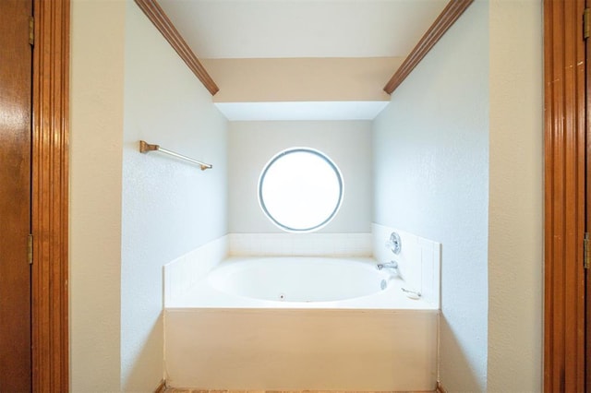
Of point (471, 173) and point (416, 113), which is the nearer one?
point (471, 173)

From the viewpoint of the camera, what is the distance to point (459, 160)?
1073 millimetres

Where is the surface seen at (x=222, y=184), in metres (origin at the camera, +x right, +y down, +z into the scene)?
(-0.69, -0.12, 2.23)

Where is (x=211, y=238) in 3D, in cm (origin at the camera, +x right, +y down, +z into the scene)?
(-69, 34, 193)

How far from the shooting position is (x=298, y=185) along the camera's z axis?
10.2 ft

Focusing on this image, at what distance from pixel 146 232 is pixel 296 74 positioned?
1555 mm

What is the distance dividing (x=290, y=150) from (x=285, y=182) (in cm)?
44

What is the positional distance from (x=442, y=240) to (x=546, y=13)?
1001mm

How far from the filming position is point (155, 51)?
1.16 m

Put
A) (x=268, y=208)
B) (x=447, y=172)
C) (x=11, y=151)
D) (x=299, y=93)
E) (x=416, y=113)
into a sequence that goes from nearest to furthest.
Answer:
(x=11, y=151) → (x=447, y=172) → (x=416, y=113) → (x=299, y=93) → (x=268, y=208)

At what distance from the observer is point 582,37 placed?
0.88m

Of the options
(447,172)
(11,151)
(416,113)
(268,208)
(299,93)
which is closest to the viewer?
(11,151)

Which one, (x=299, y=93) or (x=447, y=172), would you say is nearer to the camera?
(x=447, y=172)

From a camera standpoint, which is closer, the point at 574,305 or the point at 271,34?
the point at 574,305

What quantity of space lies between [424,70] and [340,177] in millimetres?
1242

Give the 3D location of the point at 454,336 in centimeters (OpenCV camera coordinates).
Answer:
(75, 66, 112)

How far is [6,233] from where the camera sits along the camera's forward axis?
0.85 m

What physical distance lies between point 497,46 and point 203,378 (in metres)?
2.06

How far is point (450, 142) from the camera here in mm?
1137

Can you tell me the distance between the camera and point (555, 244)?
90 centimetres

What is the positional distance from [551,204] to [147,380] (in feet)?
6.25

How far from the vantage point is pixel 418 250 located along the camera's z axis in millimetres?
1448

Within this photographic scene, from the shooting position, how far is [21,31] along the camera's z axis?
2.88 feet
